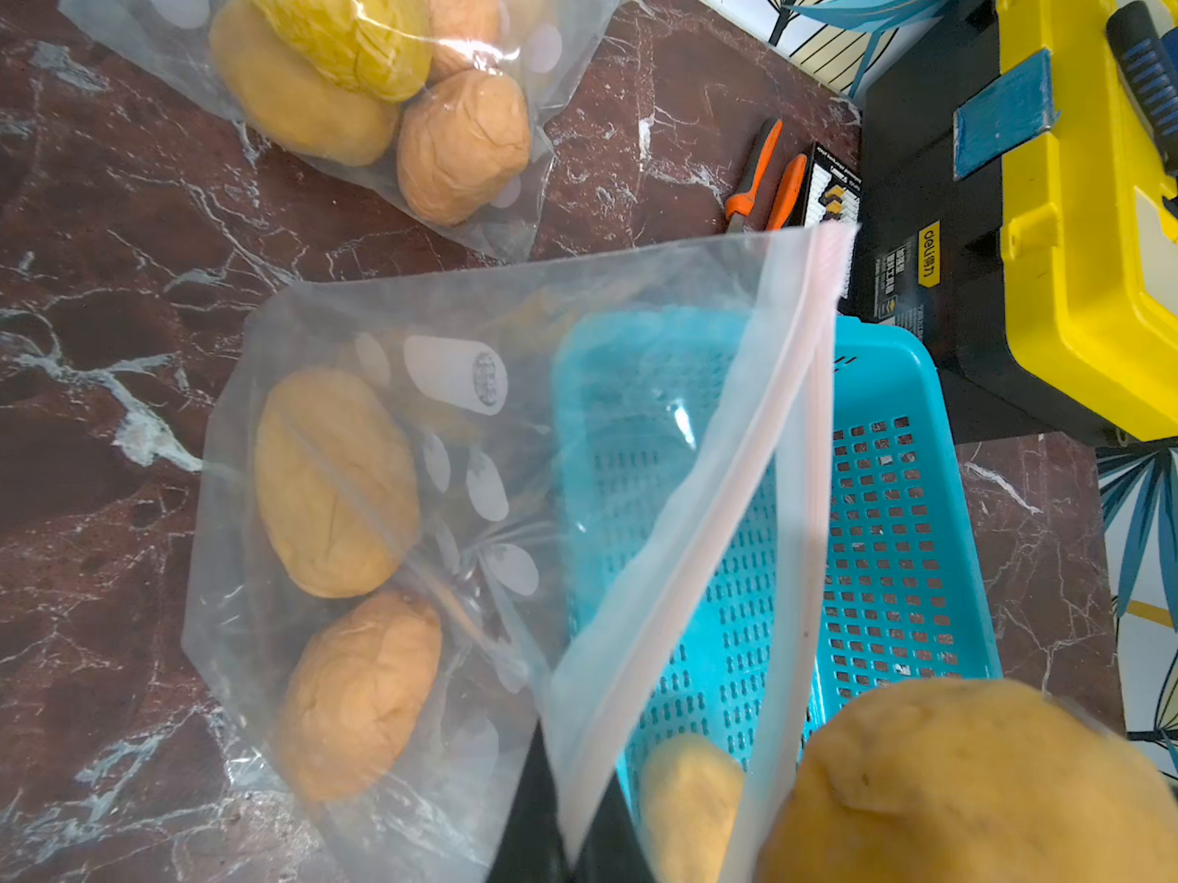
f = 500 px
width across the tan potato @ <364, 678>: 53 millimetres
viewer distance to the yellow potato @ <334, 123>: 255 millimetres
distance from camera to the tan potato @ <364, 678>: 196 millimetres
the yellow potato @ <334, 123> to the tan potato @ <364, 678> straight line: 251 millimetres
